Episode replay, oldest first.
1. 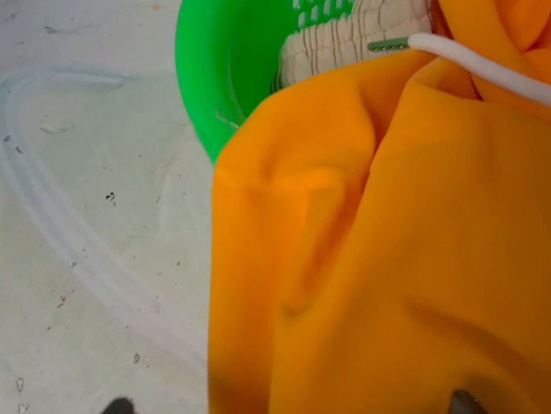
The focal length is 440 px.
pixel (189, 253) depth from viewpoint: 8.7 inches.
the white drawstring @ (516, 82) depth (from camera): 4.9 inches.
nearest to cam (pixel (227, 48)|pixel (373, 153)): Pixel (373, 153).
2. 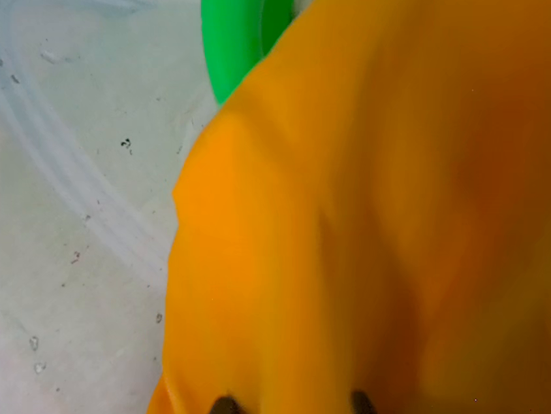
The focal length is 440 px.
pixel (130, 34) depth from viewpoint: 8.1 inches.
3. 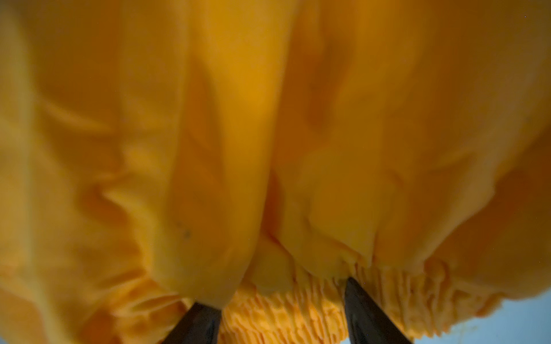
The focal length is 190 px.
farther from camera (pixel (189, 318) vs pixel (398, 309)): Pixel (398, 309).
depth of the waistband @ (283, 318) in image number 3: 3.9 inches.
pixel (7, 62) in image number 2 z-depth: 7.5 inches.
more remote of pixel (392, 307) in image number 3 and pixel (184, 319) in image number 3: Pixel (392, 307) in image number 3.
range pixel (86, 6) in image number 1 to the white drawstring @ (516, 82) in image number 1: 9.4 inches.
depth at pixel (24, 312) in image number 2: 7.3 inches.
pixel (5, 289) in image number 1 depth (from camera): 8.2 inches.
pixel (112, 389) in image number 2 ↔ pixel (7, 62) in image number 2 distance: 5.5 inches.
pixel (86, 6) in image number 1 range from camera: 10.1 inches.
